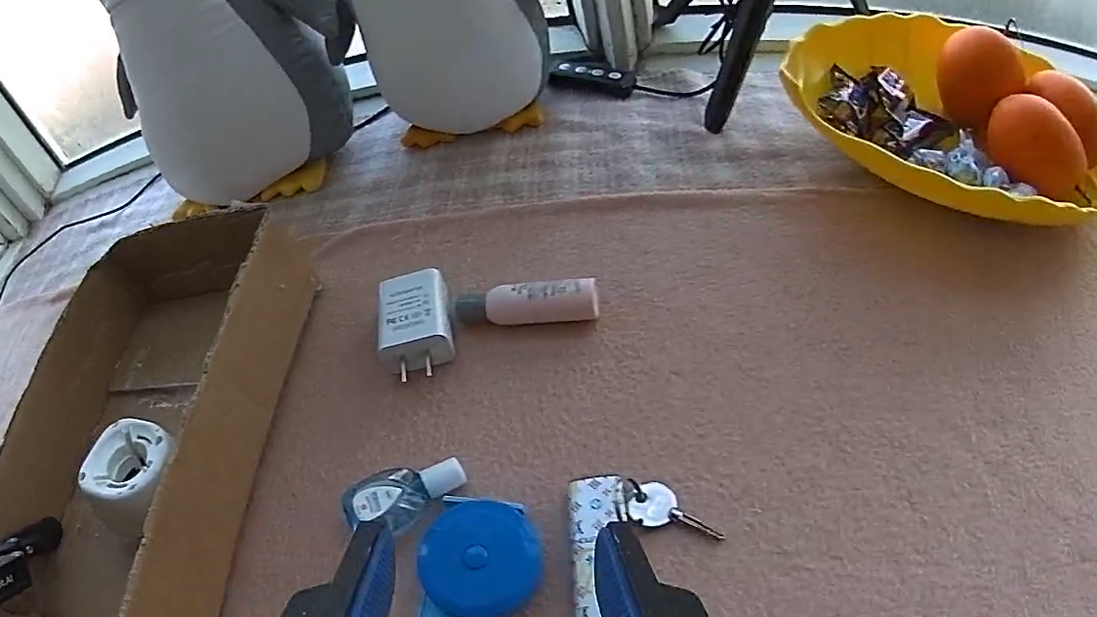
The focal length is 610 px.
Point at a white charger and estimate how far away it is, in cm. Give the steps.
Pixel: (411, 306)
Edges: (378, 331), (450, 320)
Size in pixels = √((450 - 378)² + (331 - 320)²) = 73 px
Real size ≈ 3.7 cm
Distance from the camera = focal length · real size / size in pixels = 610 · 3.7 / 73 = 30.9 cm
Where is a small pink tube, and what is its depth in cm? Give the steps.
Pixel: (574, 297)
Edges: (454, 308), (597, 298)
Size in pixels = √((597 - 454)² + (308 - 298)²) = 143 px
Real size ≈ 7.2 cm
Distance from the camera = focal length · real size / size in pixels = 610 · 7.2 / 143 = 30.7 cm
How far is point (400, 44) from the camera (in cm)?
34.7
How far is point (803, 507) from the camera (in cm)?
22.2
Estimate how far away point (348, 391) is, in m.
0.310
